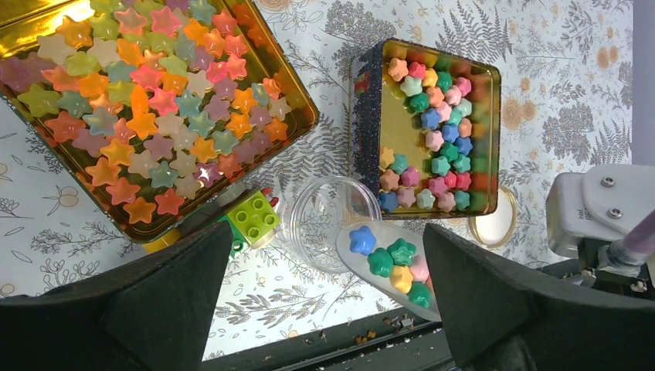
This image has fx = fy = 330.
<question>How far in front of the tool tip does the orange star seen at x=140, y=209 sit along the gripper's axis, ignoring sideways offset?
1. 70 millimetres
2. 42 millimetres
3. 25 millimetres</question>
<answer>1.</answer>
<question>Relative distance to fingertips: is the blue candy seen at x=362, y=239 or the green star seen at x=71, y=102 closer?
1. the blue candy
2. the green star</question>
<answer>1.</answer>
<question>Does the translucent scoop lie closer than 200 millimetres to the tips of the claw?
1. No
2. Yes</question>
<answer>2.</answer>
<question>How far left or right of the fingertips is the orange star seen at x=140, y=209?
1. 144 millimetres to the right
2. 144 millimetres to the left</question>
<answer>2.</answer>
